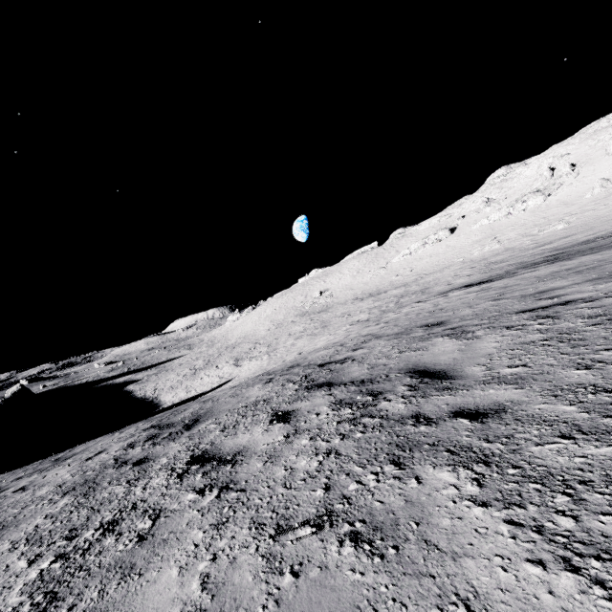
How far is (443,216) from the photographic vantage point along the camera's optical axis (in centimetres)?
7081

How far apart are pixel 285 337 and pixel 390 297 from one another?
16092 mm

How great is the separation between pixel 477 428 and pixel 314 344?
23.9 metres

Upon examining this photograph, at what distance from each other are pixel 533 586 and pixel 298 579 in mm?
932

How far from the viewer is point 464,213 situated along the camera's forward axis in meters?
64.2

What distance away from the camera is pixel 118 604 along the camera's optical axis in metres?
1.58

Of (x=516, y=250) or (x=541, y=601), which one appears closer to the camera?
(x=541, y=601)

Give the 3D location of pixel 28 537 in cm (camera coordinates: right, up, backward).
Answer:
(-255, -213, -280)

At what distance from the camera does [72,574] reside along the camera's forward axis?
200 cm

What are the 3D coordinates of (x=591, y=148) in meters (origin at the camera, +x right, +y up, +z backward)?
(44.28, 24.40, -47.47)

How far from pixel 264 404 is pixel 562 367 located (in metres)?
3.94

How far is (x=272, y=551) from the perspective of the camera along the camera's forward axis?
163 cm

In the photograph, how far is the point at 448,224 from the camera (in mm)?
62844

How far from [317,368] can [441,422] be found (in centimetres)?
443

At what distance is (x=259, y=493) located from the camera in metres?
2.24

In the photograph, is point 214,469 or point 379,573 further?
point 214,469

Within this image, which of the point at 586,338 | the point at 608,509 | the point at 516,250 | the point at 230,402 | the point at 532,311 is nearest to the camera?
the point at 608,509

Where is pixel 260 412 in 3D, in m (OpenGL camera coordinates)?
(-0.68, -1.59, -4.57)

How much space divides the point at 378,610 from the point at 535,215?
178ft

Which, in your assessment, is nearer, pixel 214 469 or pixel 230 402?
pixel 214 469

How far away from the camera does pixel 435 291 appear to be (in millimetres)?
26375

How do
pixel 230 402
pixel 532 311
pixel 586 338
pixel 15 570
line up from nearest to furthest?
pixel 15 570
pixel 586 338
pixel 532 311
pixel 230 402

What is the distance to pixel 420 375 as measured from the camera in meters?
3.89
